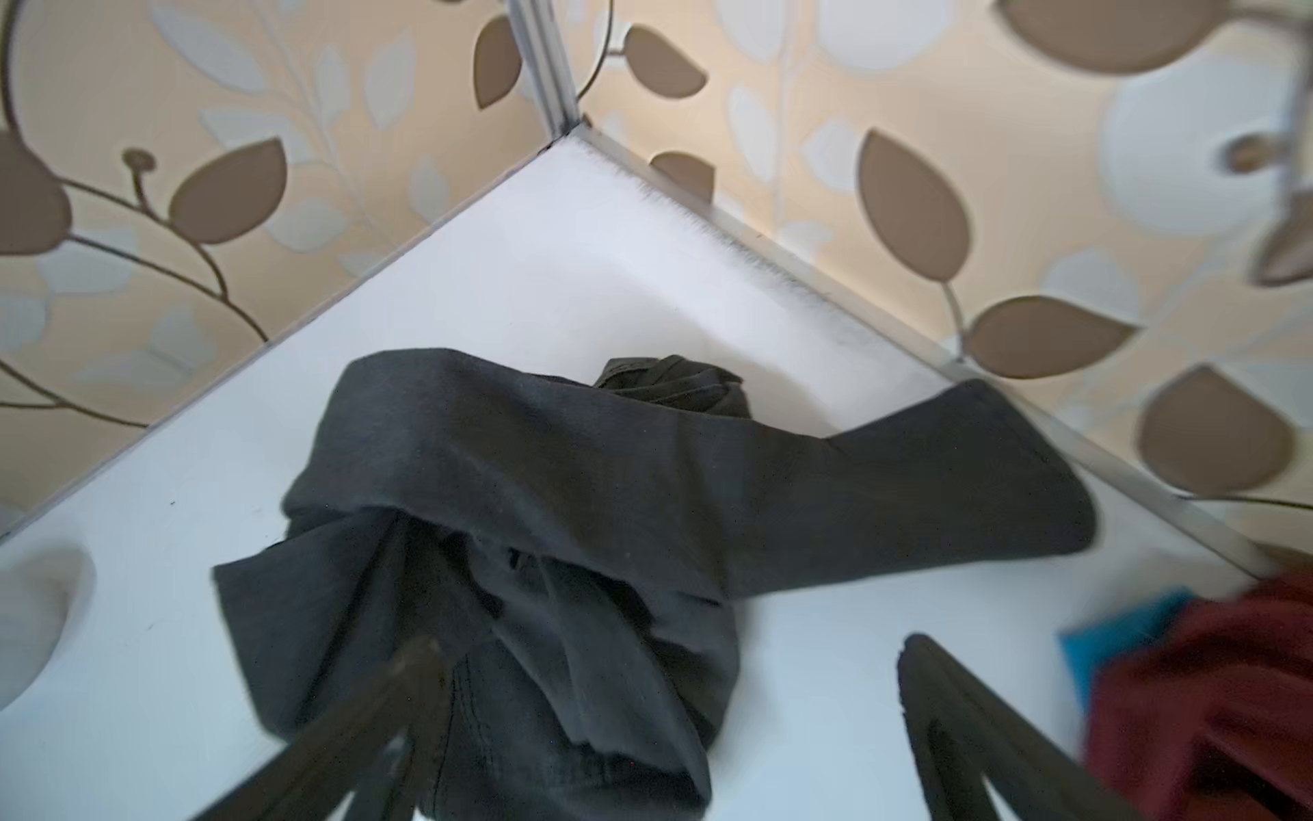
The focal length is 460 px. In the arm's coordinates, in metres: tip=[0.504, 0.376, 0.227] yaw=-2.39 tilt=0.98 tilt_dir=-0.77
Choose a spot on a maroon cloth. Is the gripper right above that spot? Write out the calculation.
Maroon cloth: pixel (1201, 708)
Where the gripper would land: (683, 674)
Error right in the picture ≈ 0.250 m
Error up in the picture ≈ -0.016 m
Picture right, in the arm's axes = (cos(yaw), sin(yaw)) = (cos(-2.39), sin(-2.39)) = (-0.731, -0.683)
Picture up, in the arm's axes = (-sin(yaw), cos(yaw)) = (0.683, -0.731)
Move = error right × picture right + error up × picture up = 0.250 × (-0.731, -0.683) + (-0.016) × (0.683, -0.731) = (-0.194, -0.159) m
Target = tip + move = (0.504, 0.376) + (-0.194, -0.159) = (0.310, 0.217) m
Length of the move = √((-0.194)² + (-0.159)²) = 0.251 m
Lined up (within 0.02 m)? 0.251 ≥ 0.02, so no
